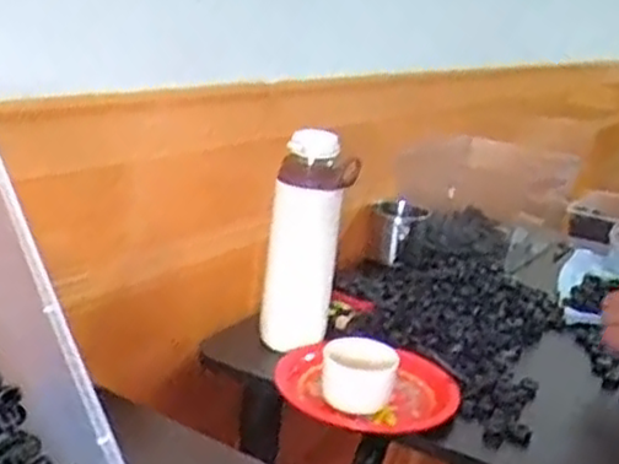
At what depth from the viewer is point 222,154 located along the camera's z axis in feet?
2.863

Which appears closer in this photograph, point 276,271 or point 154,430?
point 154,430

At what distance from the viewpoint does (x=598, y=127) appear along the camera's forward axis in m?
2.790

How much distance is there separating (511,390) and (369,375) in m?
0.162

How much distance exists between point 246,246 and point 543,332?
36.2 centimetres

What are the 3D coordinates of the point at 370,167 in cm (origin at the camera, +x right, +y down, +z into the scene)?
(8.9, -9.4, 122.7)

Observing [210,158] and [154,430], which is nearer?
[154,430]

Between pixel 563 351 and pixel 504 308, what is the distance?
0.267 feet

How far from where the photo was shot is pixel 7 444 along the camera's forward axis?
0.446 meters

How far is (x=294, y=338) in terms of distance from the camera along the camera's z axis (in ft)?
2.859

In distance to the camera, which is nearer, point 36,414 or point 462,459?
point 36,414

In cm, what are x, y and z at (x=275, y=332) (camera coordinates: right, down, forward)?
(-3.5, 10.4, 87.1)

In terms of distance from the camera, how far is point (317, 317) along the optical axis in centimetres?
87.2

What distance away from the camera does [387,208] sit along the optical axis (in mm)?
1155

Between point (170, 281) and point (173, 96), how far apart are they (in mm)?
222

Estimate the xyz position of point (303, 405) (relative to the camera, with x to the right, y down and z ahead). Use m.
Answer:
(-0.005, 0.156, 0.754)

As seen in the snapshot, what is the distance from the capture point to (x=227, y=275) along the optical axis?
944mm

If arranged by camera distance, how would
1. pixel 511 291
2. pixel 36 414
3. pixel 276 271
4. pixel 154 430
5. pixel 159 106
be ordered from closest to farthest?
pixel 36 414 < pixel 154 430 < pixel 159 106 < pixel 276 271 < pixel 511 291

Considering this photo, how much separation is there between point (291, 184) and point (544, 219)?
1417mm

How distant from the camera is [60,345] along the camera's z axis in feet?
1.489

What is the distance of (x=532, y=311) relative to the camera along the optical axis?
3.270 ft

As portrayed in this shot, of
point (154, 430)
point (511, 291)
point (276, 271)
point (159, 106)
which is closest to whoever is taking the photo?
point (154, 430)

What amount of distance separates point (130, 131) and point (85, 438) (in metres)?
0.390
